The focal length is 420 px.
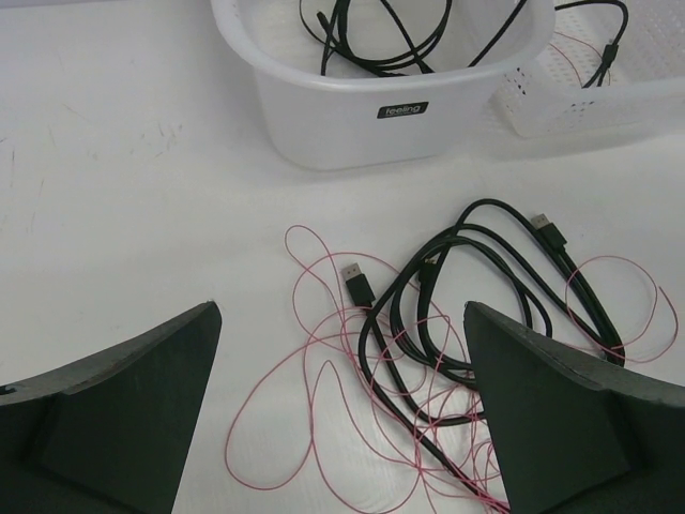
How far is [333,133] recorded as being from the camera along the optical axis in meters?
0.373

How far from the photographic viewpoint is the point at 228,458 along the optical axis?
32.8 cm

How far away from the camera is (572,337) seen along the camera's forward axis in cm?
39.6

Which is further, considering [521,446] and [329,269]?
[329,269]

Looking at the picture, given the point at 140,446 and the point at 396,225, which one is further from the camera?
the point at 396,225

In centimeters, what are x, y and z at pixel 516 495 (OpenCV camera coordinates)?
(4.4, 5.9, 10.6)

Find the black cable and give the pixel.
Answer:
[428,260]

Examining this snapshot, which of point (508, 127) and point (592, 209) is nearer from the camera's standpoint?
point (592, 209)

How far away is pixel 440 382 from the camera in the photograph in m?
0.367

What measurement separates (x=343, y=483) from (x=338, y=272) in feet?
0.590

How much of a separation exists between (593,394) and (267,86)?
0.333 metres

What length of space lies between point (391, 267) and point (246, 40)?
229 millimetres

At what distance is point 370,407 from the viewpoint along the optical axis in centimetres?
35.3

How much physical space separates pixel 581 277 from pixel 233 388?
34.7 cm

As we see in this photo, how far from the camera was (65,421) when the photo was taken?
6.9 cm

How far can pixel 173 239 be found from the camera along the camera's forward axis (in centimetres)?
40.0

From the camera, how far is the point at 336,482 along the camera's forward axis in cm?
32.8

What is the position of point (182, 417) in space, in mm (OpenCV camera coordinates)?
(-46, 43, 117)
